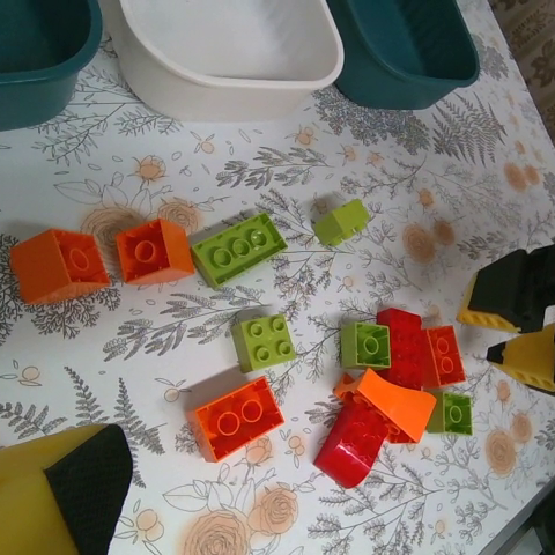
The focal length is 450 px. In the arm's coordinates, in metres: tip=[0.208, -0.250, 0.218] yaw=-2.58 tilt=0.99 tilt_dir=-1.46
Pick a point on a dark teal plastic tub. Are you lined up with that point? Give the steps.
Dark teal plastic tub: at (27, 46)
Spot straight below the gripper: (144, 458)
Error right in the picture ≈ -0.108 m
Error up in the picture ≈ 0.237 m
Picture right, in the arm's axes = (cos(yaw), sin(yaw)) = (cos(-2.58), sin(-2.58)) = (-0.846, -0.533)
Picture up, in the arm's axes = (-sin(yaw), cos(yaw)) = (0.533, -0.846)
Move = error right * picture right + error up * picture up = -0.108 * (-0.846, -0.533) + 0.237 * (0.533, -0.846) = (0.218, -0.143) m
Goal = tip + move = (0.208, -0.250) + (0.218, -0.143) = (0.426, -0.393) m
Distance to move = sqrt(0.218^2 + (-0.143)^2) = 0.261 m
Lined up (within 0.02 m)? 0.261 >= 0.02, so no
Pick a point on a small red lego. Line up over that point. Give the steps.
Small red lego: at (348, 453)
Spot straight below the gripper: (144, 458)
Error right in the picture ≈ 0.126 m
Error up in the picture ≈ 0.003 m
Picture right, in the arm's axes = (cos(yaw), sin(yaw)) = (cos(-2.58), sin(-2.58)) = (-0.846, -0.533)
Picture up, in the arm's axes = (-sin(yaw), cos(yaw)) = (0.533, -0.846)
Move = error right * picture right + error up * picture up = 0.126 * (-0.846, -0.533) + 0.003 * (0.533, -0.846) = (-0.105, -0.070) m
Goal = tip + move = (0.208, -0.250) + (-0.105, -0.070) = (0.103, -0.320) m
Distance to move = sqrt((-0.105)^2 + (-0.070)^2) = 0.126 m
Lined up before the move (within 0.02 m)? 0.126 >= 0.02, so no
